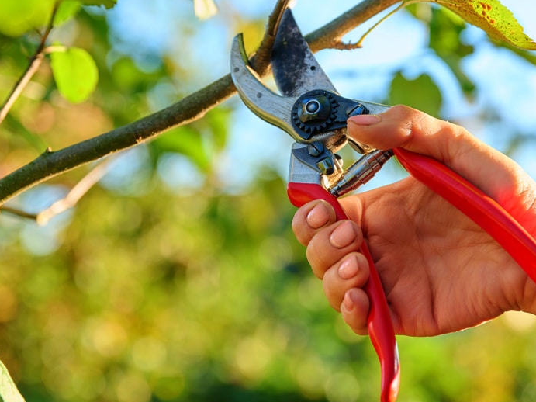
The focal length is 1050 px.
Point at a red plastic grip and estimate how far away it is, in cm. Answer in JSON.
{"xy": [372, 292], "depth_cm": 56.4}
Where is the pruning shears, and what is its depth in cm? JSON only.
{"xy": [330, 180], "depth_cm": 59.0}
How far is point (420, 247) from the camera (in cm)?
64.3
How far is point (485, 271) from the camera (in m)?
0.599
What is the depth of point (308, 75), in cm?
58.9
